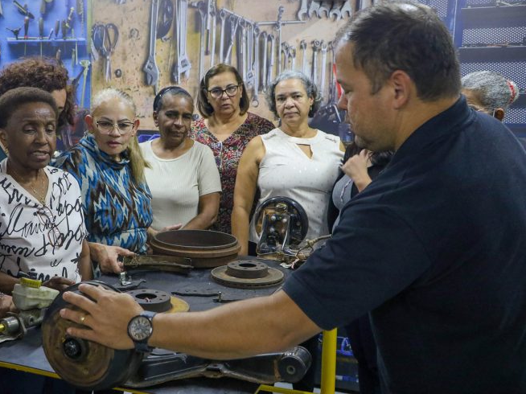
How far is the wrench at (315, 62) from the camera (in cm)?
452.7
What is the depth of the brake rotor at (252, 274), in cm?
238.3
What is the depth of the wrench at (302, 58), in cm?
456.2
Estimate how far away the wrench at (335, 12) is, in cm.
442.2
